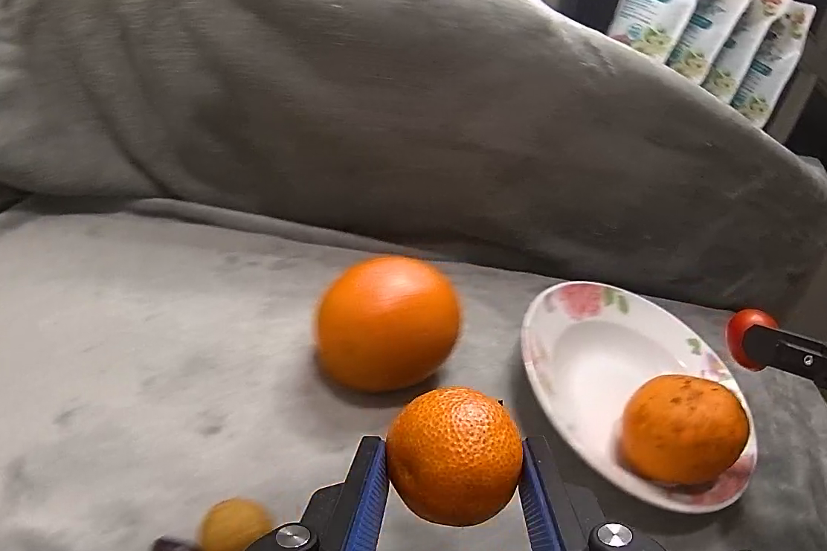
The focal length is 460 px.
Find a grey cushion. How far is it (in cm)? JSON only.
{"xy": [352, 91], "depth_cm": 24.3}
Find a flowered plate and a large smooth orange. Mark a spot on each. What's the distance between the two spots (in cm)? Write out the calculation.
Flowered plate: at (582, 351), depth ≈ 29.7 cm
Large smooth orange: at (389, 323), depth ≈ 20.0 cm
Gap in the image plane ≈ 11.6 cm
Depth gap = 29.7 − 20.0 = 9.7 cm
Total distance = √(gap in the image plane² + depth gap²) = √(11.6² + 9.7²) = 15.1 cm
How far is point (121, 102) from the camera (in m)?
0.217
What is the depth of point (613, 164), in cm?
31.1
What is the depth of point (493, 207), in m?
0.319
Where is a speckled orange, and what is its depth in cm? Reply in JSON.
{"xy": [684, 430], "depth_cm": 19.9}
